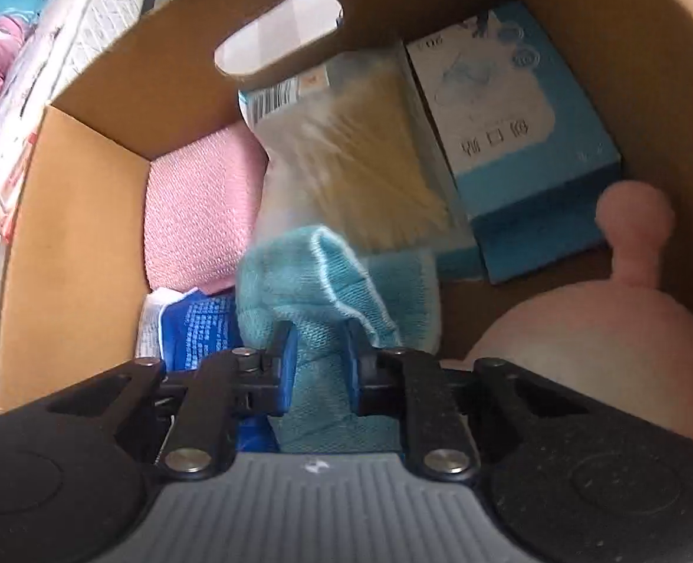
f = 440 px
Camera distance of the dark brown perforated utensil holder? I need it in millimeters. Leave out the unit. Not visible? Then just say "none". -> none
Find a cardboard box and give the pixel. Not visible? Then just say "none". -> (74, 199)
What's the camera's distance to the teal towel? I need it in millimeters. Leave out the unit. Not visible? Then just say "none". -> 131
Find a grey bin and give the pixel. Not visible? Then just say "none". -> none
